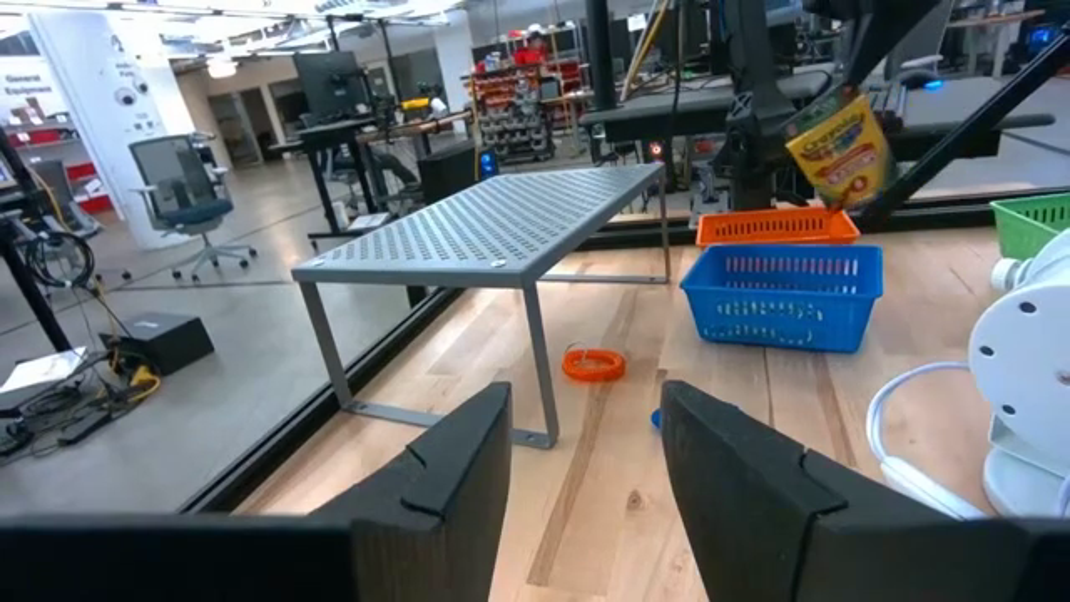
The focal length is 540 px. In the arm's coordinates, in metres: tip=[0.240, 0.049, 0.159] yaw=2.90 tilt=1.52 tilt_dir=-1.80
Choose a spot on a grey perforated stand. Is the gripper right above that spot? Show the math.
Grey perforated stand: at (485, 241)
Spot straight below the gripper: below the picture
Gap right in the picture ~ -0.060 m
Gap up in the picture ~ 0.303 m
Picture right, in the arm's axes = (cos(yaw), sin(yaw)) = (cos(2.90), sin(2.90)) = (-0.971, 0.239)
Picture up, in the arm's axes = (-sin(yaw), cos(yaw)) = (-0.239, -0.971)
Move = gap right * picture right + gap up * picture up = -0.060 * (-0.971, 0.239) + 0.303 * (-0.239, -0.971) = (-0.014, -0.309) m
Goal = tip + move = (0.240, 0.049) + (-0.014, -0.309) = (0.226, -0.260) m
Distance to move = sqrt((-0.014)**2 + (-0.309)**2) = 0.309 m
Lined up (within 0.02 m)? 0.309 >= 0.02, so no
